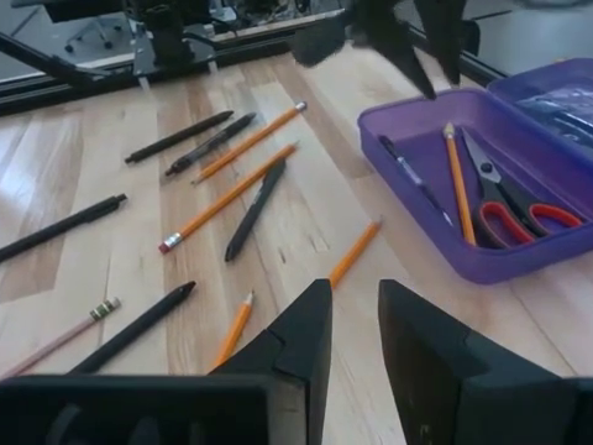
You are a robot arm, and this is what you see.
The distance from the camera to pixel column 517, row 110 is 0.365 m.
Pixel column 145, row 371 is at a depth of 0.260 m.
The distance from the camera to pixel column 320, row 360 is 0.072 m.
